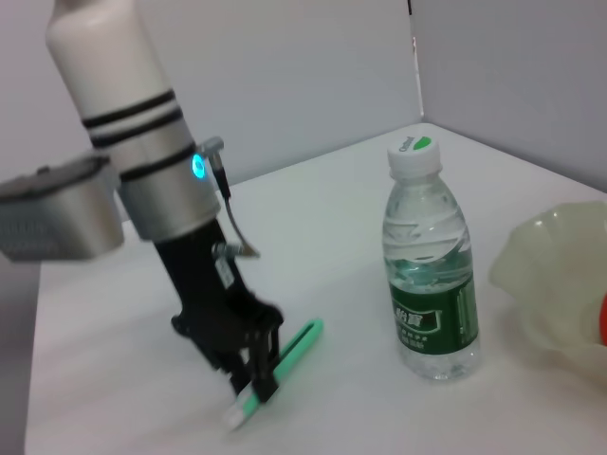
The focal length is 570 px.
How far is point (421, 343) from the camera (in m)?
0.41
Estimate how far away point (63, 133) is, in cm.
73.8
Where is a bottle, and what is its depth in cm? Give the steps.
Position in the image: (427, 237)
Endpoints: (385, 262), (470, 253)
Apparent size = sqrt((470 - 385)**2 + (262 - 253)**2) = 85 px
Physical size ~ 5.6 cm
Depth = focal length * physical size / apparent size = 570 * 5.6 / 85 = 37.6 cm
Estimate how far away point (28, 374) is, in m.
0.84
